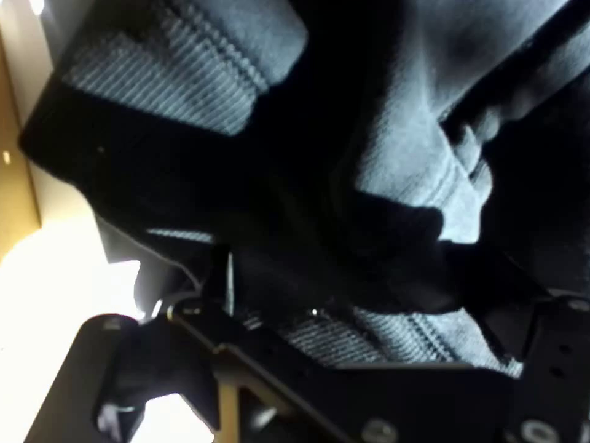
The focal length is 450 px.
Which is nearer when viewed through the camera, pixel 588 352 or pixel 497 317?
pixel 588 352

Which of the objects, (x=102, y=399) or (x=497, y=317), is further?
(x=497, y=317)

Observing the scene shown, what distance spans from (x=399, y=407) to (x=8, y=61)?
0.146 meters

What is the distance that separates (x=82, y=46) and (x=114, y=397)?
8.1 centimetres

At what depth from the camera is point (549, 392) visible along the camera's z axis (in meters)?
0.081

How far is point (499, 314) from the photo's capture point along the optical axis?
145 mm

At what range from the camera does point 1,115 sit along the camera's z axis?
0.138 meters

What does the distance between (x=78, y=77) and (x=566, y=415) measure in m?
0.122

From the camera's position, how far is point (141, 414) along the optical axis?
0.364 ft

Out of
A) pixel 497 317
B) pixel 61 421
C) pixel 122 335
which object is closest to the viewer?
pixel 61 421

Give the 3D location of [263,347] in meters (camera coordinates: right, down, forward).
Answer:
(-0.007, 0.026, 0.093)

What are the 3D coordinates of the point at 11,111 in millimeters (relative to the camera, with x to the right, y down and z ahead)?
(-91, -36, 141)

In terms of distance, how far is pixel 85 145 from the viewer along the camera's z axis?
0.113 meters

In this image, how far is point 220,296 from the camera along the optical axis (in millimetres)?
127

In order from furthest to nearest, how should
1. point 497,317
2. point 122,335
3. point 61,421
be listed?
point 497,317 → point 122,335 → point 61,421

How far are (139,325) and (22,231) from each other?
0.237ft

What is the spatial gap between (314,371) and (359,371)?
0.044 ft

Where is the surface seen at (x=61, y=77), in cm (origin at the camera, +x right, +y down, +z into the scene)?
(-5.8, -3.5, 10.8)

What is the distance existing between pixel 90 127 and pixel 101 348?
0.055m

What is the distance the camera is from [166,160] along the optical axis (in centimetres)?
11.6

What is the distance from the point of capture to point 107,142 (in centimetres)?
11.3

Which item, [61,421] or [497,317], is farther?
[497,317]

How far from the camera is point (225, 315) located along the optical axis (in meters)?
0.113
